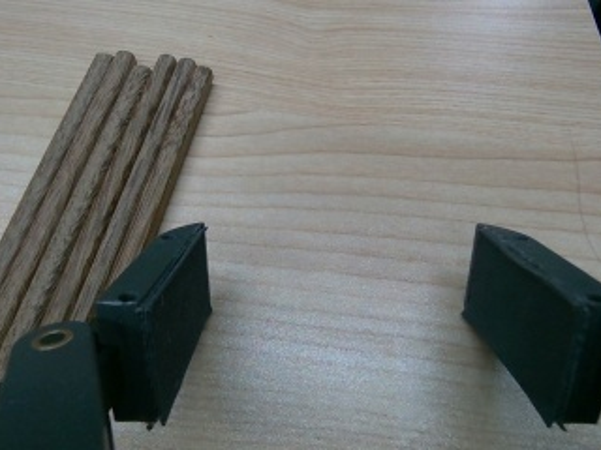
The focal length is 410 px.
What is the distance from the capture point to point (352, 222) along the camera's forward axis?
0.119 m

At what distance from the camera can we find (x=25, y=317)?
0.099m

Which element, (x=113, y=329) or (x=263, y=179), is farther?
(x=263, y=179)

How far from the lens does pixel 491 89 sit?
0.146 meters

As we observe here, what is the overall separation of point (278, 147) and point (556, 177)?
88 millimetres

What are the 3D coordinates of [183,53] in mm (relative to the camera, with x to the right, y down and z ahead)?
(-45, -66, 157)

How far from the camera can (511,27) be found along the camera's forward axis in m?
0.164

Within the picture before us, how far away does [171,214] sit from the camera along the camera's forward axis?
0.121m

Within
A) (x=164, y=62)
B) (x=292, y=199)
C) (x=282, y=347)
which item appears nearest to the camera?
(x=282, y=347)

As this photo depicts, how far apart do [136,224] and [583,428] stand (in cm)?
11.3

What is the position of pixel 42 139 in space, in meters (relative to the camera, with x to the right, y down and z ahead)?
(-0.086, -0.029, 0.136)

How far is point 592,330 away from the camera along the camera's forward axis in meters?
0.060

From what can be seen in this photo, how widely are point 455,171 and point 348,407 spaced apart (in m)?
0.078

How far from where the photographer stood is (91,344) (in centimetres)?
6.1

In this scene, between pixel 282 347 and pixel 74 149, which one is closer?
pixel 282 347

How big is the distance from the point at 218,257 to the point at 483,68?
12.0 cm

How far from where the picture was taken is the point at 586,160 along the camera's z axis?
12.9cm
